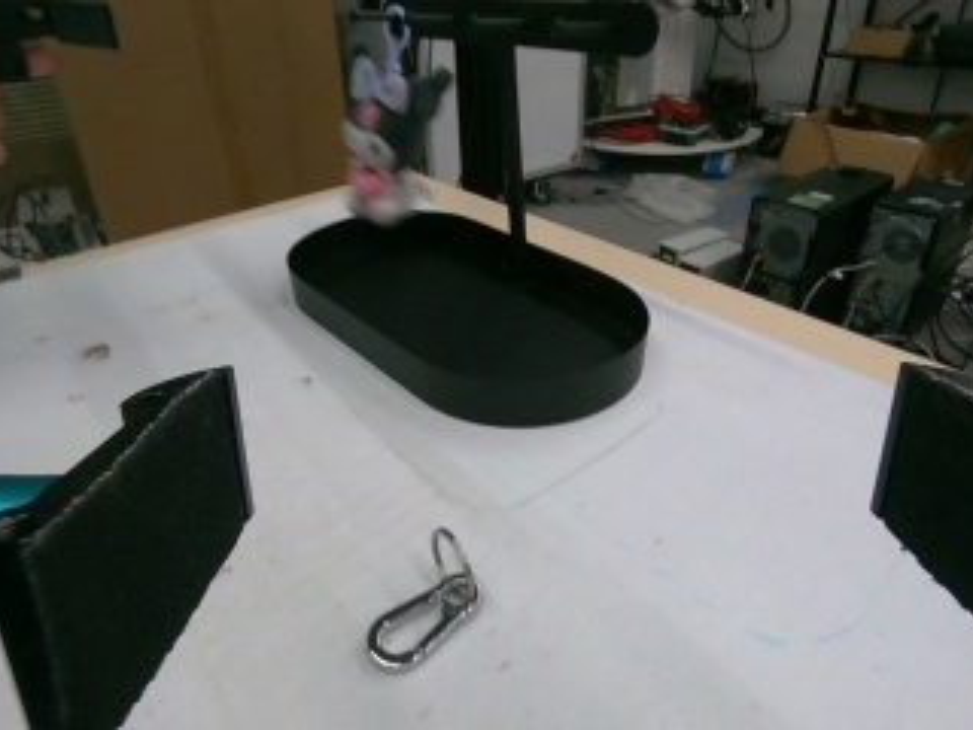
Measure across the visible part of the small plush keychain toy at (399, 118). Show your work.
Physical size ≈ 5.6 cm
Endpoints: (352, 104), (427, 127)
Size in the image = √((427 - 352)² + (127 - 104)²) = 78 px
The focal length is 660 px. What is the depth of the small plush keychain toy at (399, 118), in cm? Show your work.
Distance from the camera = focal length · physical size / size in the image = 660 · 5.6 / 78 = 47.4 cm
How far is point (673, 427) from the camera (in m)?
0.351
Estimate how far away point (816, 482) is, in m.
0.312
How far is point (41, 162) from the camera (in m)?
2.296
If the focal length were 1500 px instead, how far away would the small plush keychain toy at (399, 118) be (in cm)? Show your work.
Distance from the camera = focal length · physical size / size in the image = 1500 · 5.6 / 78 = 107.7 cm
